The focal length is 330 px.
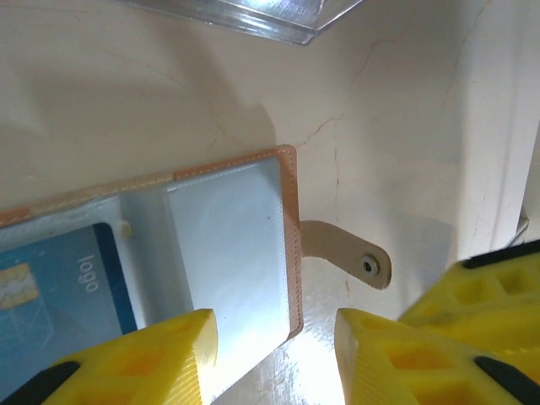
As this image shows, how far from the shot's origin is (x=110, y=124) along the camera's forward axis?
0.101m

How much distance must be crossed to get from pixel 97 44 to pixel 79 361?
83mm

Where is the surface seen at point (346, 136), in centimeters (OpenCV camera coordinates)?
(4.1, -3.5, 17.8)

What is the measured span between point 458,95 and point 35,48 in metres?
0.278

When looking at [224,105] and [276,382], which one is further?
[276,382]

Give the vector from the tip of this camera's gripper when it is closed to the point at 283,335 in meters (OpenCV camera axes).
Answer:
(0.005, 0.032, 0.071)

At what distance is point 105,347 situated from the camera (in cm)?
7.0

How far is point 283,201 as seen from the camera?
0.484 ft

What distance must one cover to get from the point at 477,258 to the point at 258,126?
0.310 feet

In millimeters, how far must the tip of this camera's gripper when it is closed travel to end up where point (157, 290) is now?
46

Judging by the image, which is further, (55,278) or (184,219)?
(184,219)

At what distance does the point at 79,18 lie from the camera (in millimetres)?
90

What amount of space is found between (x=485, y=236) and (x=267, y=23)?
399 millimetres

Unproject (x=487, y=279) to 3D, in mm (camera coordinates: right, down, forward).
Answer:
(68, 24, 102)

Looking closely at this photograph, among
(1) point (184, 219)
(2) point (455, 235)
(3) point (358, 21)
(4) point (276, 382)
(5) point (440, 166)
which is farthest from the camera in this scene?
(2) point (455, 235)

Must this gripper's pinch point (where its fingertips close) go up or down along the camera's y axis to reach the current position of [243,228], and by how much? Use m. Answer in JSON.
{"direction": "up", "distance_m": 0.024}

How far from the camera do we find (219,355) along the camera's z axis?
13.7cm

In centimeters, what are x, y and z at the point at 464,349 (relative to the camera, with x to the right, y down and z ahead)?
(3.9, 3.0, 6.6)

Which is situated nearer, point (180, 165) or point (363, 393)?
point (363, 393)

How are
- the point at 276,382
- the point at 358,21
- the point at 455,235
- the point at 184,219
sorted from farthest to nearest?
the point at 455,235 → the point at 276,382 → the point at 358,21 → the point at 184,219

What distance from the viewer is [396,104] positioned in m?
0.204

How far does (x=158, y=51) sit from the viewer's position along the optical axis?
0.346 ft

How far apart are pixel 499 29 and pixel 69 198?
1.166 ft

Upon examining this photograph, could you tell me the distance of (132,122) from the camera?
4.14 inches

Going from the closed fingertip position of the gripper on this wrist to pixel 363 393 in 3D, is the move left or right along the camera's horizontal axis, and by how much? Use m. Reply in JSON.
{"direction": "right", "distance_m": 0.017}

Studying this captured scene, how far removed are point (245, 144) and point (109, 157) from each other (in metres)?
0.053

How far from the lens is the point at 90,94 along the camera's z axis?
0.096m
